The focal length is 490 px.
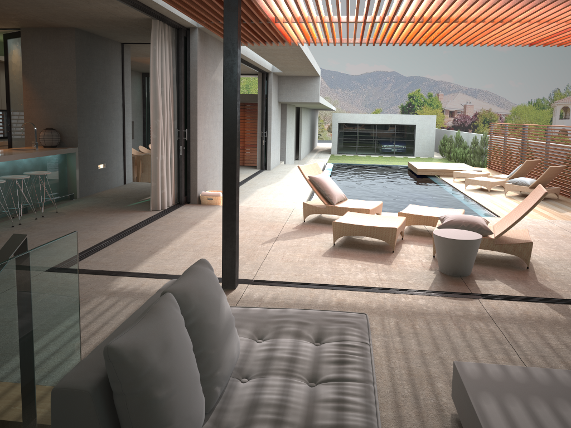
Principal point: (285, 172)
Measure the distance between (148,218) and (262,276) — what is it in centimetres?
303

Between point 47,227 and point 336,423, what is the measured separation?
5774 mm

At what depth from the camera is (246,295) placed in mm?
4194

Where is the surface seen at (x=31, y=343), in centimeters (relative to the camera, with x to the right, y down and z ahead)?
(-101, 68, 197)

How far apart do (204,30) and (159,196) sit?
2.97 meters

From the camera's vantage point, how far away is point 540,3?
516 centimetres

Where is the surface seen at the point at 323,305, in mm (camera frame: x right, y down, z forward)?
(307, 1081, 4018)

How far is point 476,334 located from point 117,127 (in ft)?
27.6

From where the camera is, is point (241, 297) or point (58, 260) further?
point (241, 297)

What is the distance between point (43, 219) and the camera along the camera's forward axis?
6979mm

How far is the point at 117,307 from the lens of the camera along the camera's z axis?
3.87 meters

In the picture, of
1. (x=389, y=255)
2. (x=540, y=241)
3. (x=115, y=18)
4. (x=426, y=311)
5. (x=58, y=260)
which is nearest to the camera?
(x=58, y=260)

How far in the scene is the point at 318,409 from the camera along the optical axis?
191 cm

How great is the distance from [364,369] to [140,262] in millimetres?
3449

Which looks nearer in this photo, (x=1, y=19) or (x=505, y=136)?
(x=1, y=19)

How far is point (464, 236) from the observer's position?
491 centimetres

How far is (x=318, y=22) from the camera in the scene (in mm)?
6650

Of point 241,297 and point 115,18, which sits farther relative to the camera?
point 115,18

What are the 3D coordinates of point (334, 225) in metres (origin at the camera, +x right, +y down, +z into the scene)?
(0.59, 0.64, 5.93)

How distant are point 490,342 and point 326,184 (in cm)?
404

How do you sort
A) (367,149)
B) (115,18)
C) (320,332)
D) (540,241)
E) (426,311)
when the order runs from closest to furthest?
(320,332)
(426,311)
(540,241)
(115,18)
(367,149)

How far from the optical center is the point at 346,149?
33461 millimetres

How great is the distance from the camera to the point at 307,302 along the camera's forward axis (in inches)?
160
